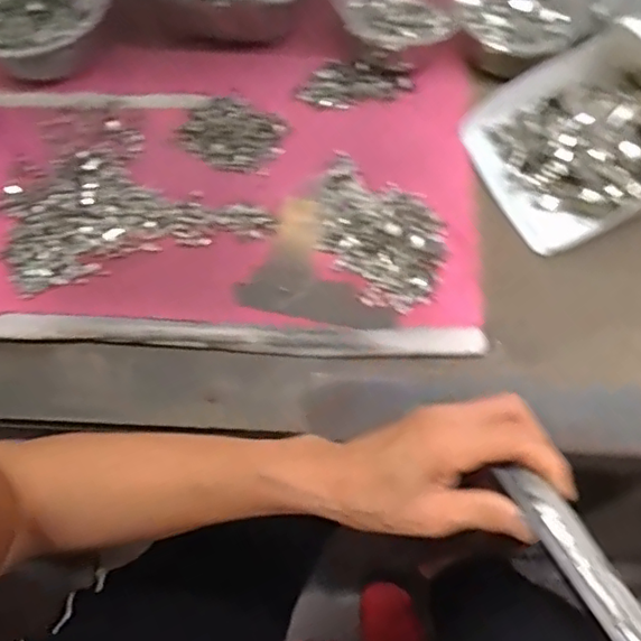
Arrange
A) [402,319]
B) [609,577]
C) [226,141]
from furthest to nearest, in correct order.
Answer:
[226,141] > [402,319] > [609,577]

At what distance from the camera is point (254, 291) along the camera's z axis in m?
0.513

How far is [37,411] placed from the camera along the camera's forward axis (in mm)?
497

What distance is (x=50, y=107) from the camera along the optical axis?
0.592m

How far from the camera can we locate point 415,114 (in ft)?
1.921

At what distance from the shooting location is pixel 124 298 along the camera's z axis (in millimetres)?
517

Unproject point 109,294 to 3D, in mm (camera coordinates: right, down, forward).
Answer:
(-161, -20, 519)

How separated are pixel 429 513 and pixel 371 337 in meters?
0.163

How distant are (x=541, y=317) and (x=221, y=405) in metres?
0.249

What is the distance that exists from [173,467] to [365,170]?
0.983ft

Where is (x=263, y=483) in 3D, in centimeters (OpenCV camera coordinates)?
(-3.2, 9.2, 38.4)

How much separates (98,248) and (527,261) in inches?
13.37

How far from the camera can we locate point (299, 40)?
0.619 meters

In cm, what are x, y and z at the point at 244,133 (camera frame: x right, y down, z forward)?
(-6.4, -15.8, 56.5)

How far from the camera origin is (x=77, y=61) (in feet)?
1.939

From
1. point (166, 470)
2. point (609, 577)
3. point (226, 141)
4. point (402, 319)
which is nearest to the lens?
point (609, 577)

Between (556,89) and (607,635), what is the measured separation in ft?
1.421

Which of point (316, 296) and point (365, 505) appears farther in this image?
point (316, 296)

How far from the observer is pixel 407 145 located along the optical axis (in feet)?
1.895

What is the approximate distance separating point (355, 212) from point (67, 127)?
262 millimetres

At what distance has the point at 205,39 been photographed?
23.87 inches

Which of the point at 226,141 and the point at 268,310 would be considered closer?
the point at 268,310
